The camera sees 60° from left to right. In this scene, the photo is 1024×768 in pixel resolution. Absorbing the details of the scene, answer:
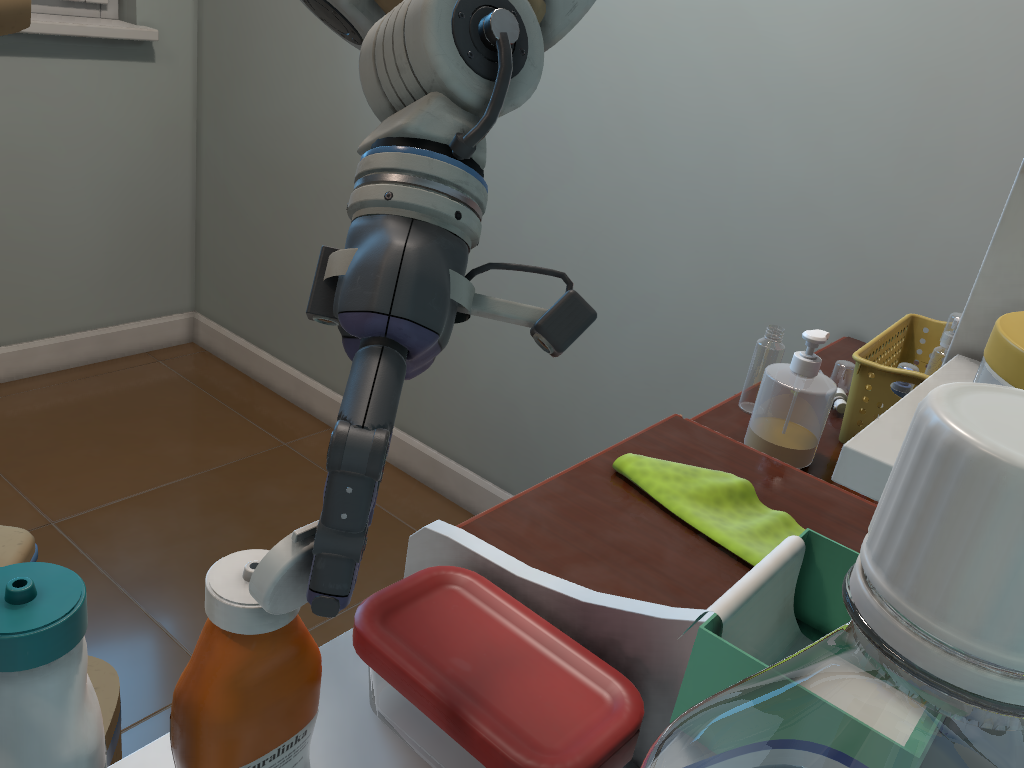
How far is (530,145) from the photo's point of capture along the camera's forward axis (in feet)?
5.965

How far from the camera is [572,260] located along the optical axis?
181.8cm

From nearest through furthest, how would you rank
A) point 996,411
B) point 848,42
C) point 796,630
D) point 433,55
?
point 996,411 → point 433,55 → point 796,630 → point 848,42

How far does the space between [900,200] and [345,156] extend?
51.89 inches

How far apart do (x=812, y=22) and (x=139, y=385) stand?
1.958 meters

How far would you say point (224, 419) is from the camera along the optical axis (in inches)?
94.16

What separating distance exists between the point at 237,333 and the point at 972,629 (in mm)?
2689

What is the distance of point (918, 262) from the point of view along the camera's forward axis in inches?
54.97

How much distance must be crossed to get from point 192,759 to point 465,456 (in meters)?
1.784

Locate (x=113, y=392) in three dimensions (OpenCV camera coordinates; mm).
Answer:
(-1095, 23, 2428)

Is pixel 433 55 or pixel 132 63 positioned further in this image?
pixel 132 63

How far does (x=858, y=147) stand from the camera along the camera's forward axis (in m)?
1.414

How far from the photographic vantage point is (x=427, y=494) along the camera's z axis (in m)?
2.213

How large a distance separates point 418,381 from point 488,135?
2.093 feet

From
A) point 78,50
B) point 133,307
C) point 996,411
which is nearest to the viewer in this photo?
point 996,411

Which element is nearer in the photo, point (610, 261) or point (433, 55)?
point (433, 55)

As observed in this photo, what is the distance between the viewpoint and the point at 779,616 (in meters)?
0.412

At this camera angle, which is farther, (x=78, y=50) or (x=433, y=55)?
(x=78, y=50)

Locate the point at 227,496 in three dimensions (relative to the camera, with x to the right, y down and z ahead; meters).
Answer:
(-0.666, 0.263, 2.068)

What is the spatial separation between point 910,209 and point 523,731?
120.3 centimetres

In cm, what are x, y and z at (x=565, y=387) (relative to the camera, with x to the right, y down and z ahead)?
(11.5, 0.8, 190.6)

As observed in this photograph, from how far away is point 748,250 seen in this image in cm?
157.1

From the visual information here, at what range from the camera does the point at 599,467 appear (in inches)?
32.75
